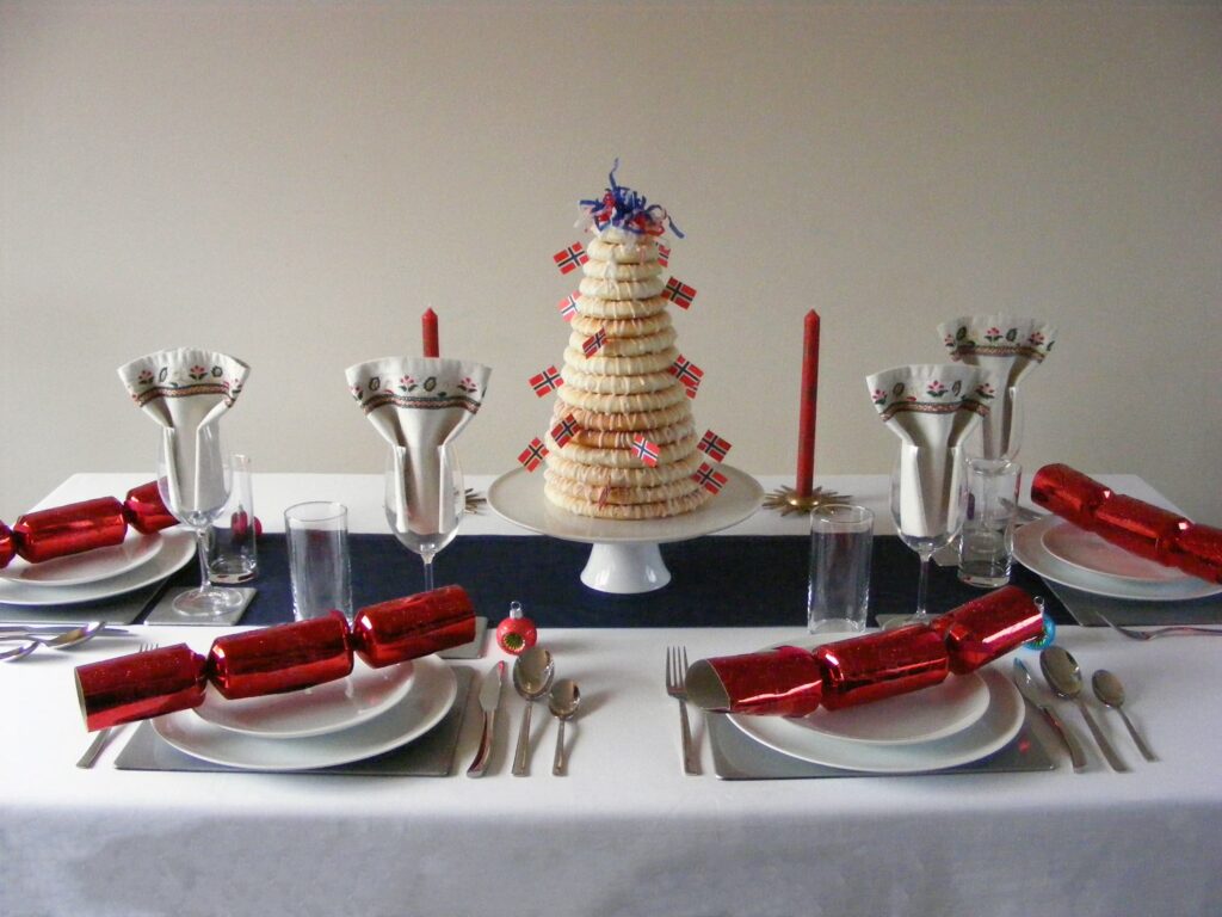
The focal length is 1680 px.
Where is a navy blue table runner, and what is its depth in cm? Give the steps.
Pixel: (567, 602)
Endpoints: (176, 577), (1062, 608)
Apparent size = √((1062 − 176)² + (608 − 577)²) = 887 px
True size ≈ 95.9 cm
Depth = focal length × true size / apparent size = 1680 × 95.9 / 887 = 181.6 cm
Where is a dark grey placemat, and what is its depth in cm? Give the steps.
Pixel: (382, 764)
Endpoints: (115, 762), (457, 740)
Apparent size = √((457 − 115)² + (762 − 740)²) = 343 px
True size ≈ 29.8 cm
Depth = focal length × true size / apparent size = 1680 × 29.8 / 343 = 146.0 cm
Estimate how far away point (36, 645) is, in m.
1.631
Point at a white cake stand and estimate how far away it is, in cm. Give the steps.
Pixel: (622, 539)
Endpoints: (498, 514), (754, 511)
Apparent size = √((754 − 498)² + (514 − 511)²) = 256 px
True size ≈ 27.4 cm
Depth = focal length × true size / apparent size = 1680 × 27.4 / 256 = 179.8 cm
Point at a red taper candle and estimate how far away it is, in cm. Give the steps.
Pixel: (808, 405)
Endpoints: (803, 496), (813, 309)
Apparent size = √((813 − 803)² + (496 − 309)²) = 187 px
True size ≈ 22.7 cm
Depth = focal length × true size / apparent size = 1680 × 22.7 / 187 = 203.9 cm
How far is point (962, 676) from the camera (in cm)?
155.1
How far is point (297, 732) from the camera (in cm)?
145.0
